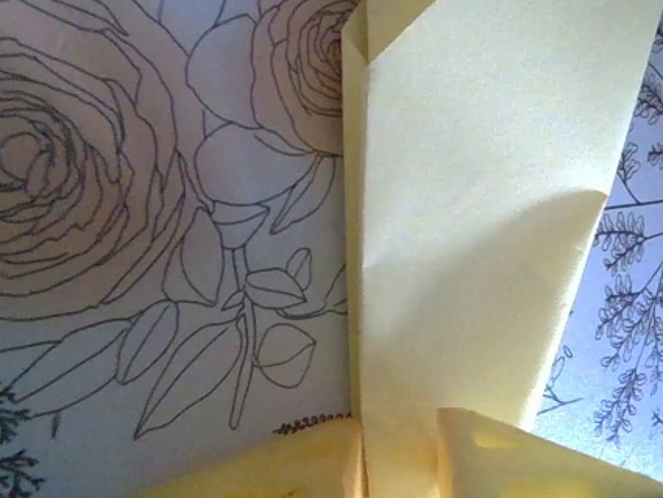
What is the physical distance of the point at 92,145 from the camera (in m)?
0.072

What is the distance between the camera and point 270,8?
80mm

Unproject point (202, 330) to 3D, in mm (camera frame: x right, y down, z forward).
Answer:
(-17, 10, 82)

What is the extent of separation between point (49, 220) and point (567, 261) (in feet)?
0.253

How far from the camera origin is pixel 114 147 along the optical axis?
73 mm

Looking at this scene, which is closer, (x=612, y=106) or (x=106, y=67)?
(x=106, y=67)

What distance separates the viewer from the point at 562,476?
70 mm

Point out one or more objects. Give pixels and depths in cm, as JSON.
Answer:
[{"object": "sheet", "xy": [476, 155], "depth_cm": 8.6}]

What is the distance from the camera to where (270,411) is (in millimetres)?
88

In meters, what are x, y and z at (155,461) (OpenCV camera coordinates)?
(-0.022, 0.027, 0.081)

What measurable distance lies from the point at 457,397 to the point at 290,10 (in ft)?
0.211

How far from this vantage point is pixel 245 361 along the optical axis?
0.085 meters

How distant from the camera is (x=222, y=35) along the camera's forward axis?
7.8 cm

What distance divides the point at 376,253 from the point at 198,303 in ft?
0.082

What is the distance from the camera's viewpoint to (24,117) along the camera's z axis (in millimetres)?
68

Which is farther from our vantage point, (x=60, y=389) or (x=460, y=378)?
(x=460, y=378)

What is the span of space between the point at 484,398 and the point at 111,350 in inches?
2.33
